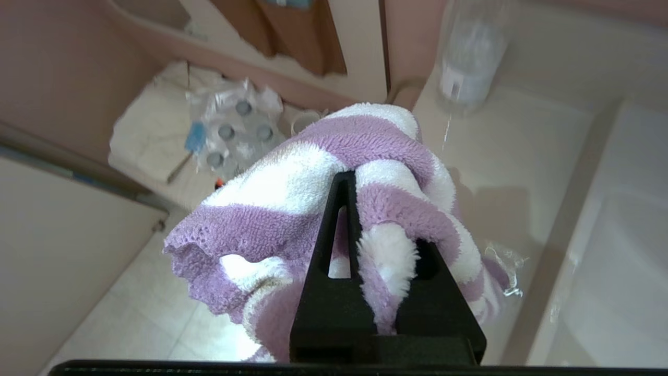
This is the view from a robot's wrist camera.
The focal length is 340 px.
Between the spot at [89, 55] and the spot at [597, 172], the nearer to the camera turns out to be the spot at [597, 172].
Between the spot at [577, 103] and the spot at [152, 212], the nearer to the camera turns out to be the spot at [577, 103].
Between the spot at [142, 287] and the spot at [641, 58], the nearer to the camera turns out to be the spot at [641, 58].
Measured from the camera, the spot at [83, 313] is 53 inches away.
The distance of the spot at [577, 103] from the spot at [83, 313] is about 67 inches.
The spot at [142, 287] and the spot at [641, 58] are 64 inches apart.
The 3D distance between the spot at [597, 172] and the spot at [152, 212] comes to 57 inches.
